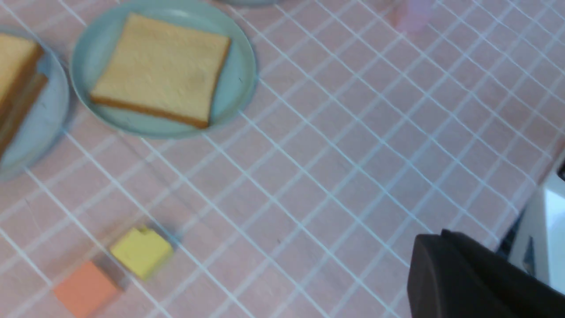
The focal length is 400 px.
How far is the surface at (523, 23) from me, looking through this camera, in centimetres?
66.3
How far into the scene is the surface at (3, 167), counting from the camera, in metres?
0.383
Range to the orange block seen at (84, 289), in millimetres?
323
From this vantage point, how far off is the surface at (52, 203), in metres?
0.380
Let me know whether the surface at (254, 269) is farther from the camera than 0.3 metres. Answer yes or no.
yes
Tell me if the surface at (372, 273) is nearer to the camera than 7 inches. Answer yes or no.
no
